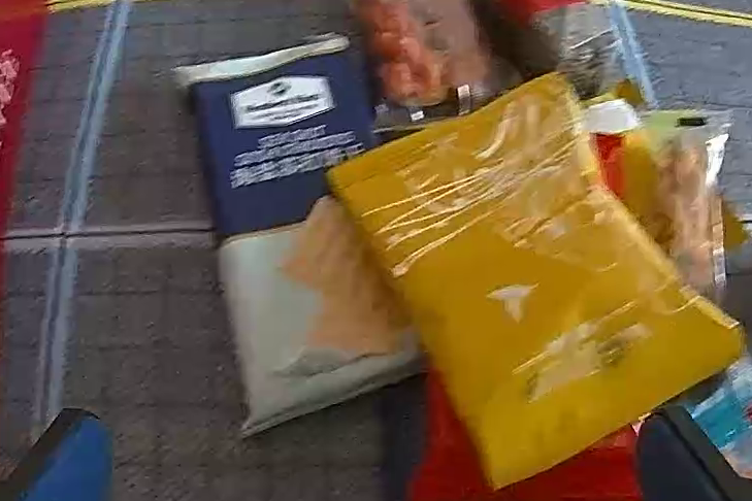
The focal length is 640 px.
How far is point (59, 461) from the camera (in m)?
0.084
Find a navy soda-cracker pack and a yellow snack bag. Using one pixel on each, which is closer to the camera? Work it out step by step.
Navy soda-cracker pack: pixel (318, 328), depth ≈ 16.5 cm
Yellow snack bag: pixel (553, 323), depth ≈ 13.9 cm
Compare the depths: 13.9 < 16.5
Closer to the camera: yellow snack bag
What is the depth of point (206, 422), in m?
0.169
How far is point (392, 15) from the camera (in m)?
0.208
